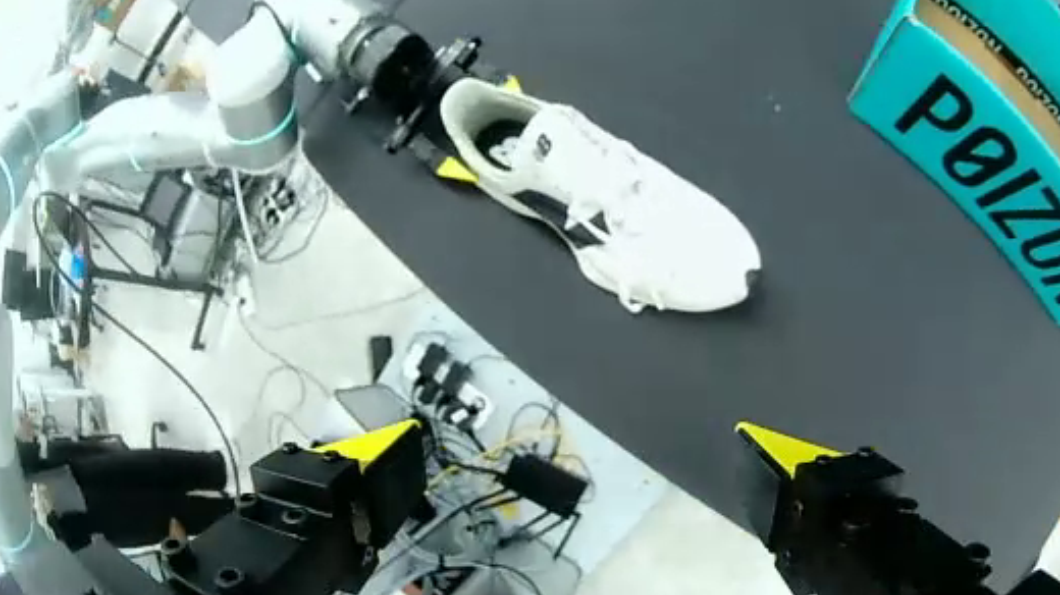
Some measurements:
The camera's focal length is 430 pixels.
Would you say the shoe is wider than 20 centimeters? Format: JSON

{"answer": false}

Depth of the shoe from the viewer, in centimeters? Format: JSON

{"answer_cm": 31.4}

